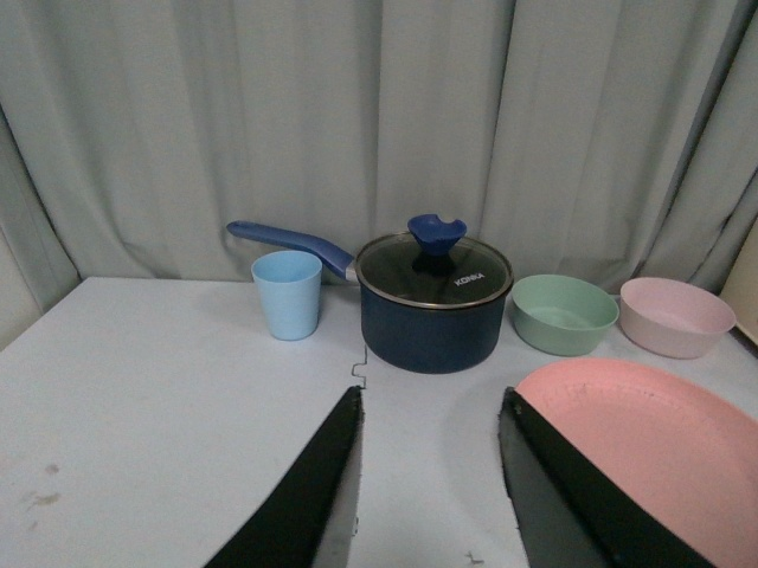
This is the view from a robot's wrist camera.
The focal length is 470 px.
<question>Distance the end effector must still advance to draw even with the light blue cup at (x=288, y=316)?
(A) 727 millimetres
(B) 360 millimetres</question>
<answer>B</answer>
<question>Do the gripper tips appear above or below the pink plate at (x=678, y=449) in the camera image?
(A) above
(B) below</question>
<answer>A</answer>
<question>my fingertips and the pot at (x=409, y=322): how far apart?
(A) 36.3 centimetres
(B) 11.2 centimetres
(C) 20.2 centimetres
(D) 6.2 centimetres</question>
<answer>A</answer>
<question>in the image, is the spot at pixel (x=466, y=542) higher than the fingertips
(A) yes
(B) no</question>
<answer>B</answer>
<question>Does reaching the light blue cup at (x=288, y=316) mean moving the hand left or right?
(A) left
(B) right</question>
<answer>A</answer>
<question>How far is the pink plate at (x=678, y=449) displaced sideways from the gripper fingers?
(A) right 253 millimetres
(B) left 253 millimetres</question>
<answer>A</answer>
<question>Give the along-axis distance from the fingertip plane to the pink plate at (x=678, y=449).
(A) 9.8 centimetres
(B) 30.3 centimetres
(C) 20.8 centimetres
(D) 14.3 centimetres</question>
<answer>C</answer>
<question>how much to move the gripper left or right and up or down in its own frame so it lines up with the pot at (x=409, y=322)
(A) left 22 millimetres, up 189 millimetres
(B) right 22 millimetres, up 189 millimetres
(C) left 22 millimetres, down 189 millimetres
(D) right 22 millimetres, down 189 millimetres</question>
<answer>D</answer>
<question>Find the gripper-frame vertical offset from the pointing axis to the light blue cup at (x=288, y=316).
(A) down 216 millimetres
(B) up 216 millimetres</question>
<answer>A</answer>
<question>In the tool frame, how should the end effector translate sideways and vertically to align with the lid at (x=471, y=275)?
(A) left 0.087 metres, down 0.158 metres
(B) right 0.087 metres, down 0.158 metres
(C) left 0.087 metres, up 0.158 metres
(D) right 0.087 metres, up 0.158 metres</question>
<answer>B</answer>
